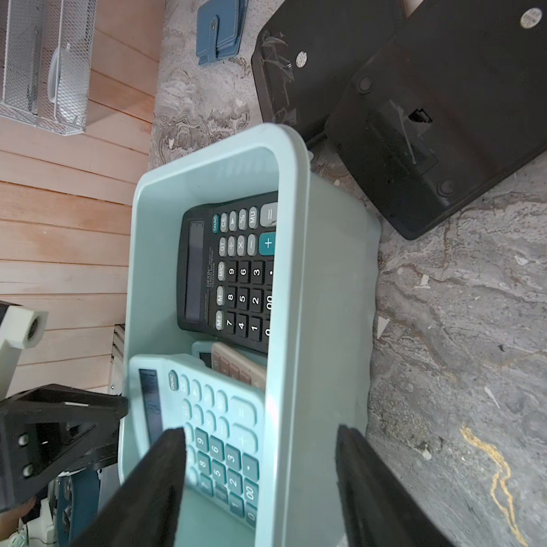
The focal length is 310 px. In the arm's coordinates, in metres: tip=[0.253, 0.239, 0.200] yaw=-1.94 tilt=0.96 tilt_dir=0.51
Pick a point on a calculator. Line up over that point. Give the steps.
Calculator: at (227, 232)
Spot straight below the gripper: (456, 361)
Offset right in the image ~ -0.159 m
Offset up in the image ~ 0.097 m
Image right, in the arm's axes = (cos(yaw), sin(yaw)) = (cos(-1.94), sin(-1.94)) = (-0.361, -0.933)
Image up, in the arm's axes = (-sin(yaw), cos(yaw)) = (0.933, -0.361)
Move = offset right * image right + offset up * image up = -0.159 * (-0.361, -0.933) + 0.097 * (0.933, -0.361) = (0.148, 0.113) m
New position = tip + move = (0.253, 0.239) + (0.148, 0.113) = (0.401, 0.352) m
Distance to move = sqrt(0.148**2 + 0.113**2) = 0.186 m
Lined up before moving (within 0.02 m)? 0.186 >= 0.02, so no
